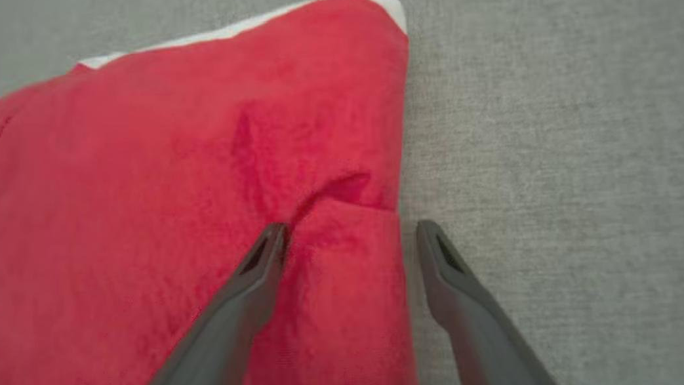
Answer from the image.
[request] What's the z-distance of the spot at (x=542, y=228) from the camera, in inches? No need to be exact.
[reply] ~4 inches
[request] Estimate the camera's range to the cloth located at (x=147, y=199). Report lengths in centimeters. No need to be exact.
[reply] ~12 centimeters
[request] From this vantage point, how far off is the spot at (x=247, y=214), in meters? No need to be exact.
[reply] ~0.11 meters
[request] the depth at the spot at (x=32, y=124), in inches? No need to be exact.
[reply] ~5 inches
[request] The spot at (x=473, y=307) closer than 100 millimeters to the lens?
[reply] Yes
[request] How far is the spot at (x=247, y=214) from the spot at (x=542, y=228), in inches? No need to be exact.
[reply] ~4 inches
